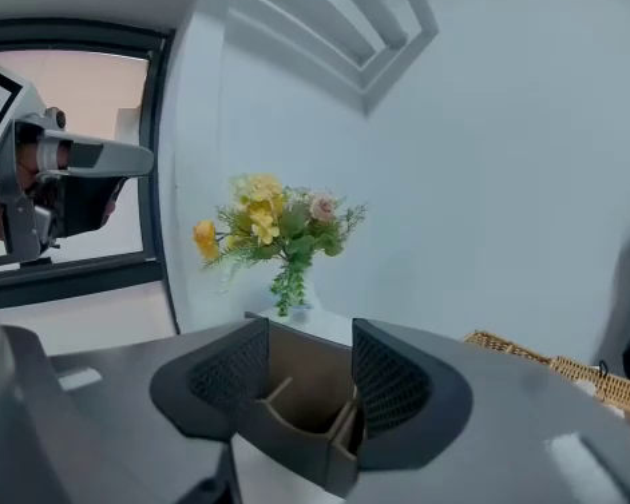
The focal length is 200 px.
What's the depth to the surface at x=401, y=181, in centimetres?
99.1 centimetres
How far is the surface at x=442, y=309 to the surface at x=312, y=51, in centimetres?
144.1 centimetres
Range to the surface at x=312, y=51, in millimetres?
655 millimetres
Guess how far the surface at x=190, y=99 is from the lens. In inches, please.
13.5 inches
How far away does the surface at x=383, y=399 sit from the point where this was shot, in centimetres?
8.7 centimetres
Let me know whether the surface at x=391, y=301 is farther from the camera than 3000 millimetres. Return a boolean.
False
